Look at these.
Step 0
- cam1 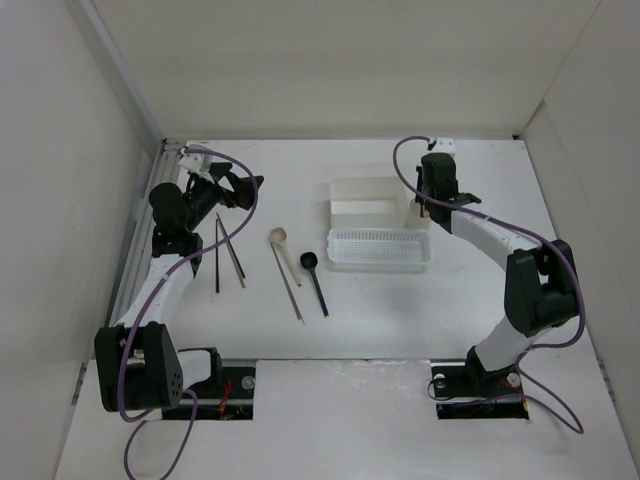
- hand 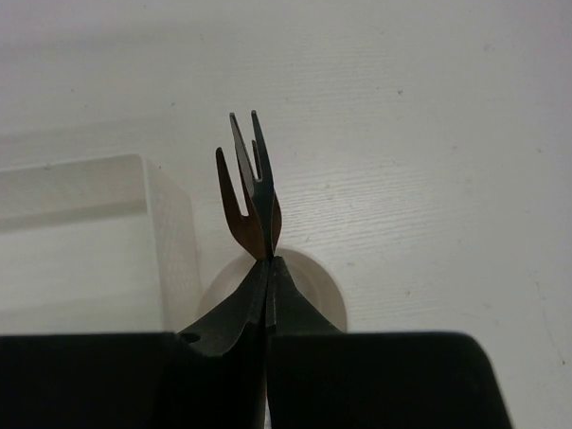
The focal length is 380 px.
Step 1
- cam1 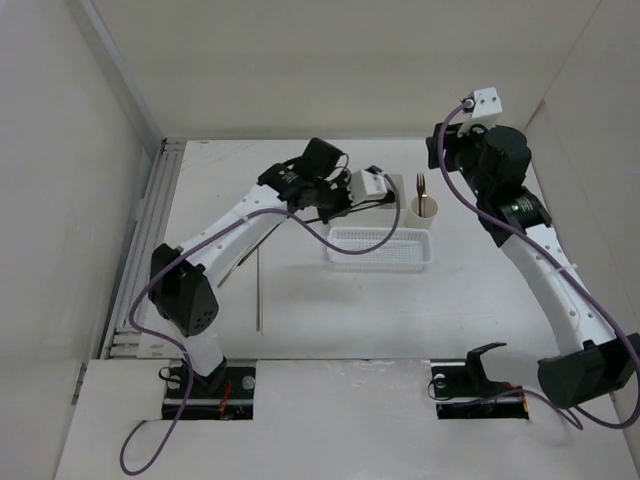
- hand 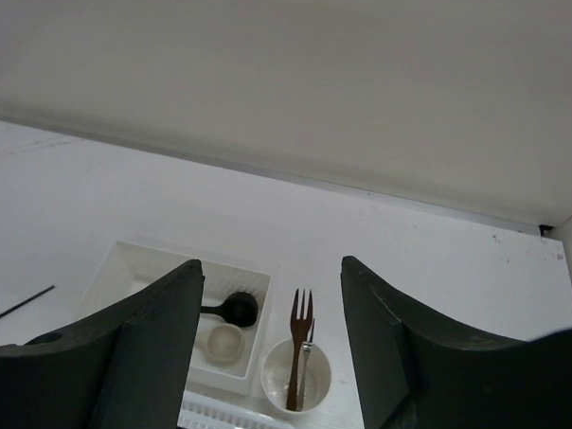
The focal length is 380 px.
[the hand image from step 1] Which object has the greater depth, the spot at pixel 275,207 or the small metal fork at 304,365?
The spot at pixel 275,207
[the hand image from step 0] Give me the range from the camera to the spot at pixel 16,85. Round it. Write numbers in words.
Twenty-eight centimetres
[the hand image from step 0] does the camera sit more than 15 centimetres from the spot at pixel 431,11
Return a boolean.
True
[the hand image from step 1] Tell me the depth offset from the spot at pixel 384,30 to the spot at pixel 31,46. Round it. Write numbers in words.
Fourteen centimetres
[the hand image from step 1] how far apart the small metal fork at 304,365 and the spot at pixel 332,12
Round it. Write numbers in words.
Forty centimetres
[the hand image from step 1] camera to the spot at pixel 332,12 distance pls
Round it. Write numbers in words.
Forty-three centimetres
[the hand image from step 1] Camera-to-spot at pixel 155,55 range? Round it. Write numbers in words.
Fifty-three centimetres
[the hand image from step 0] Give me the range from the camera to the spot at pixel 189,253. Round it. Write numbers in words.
Twenty-four centimetres
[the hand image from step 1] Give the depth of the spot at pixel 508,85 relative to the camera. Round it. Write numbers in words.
Forty-five centimetres
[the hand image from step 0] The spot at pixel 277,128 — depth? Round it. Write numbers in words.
Twenty-eight centimetres
